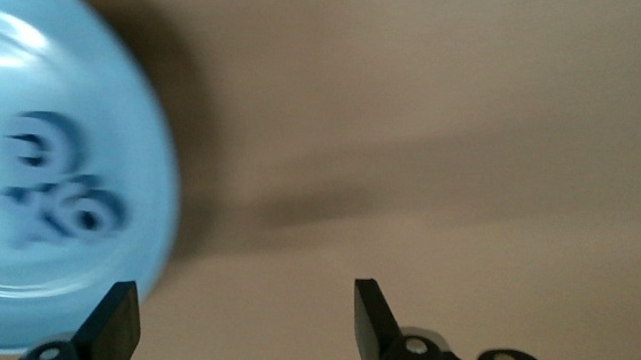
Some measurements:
Right now, the blue plate @ [43, 170] is 4in from the gripper tips.
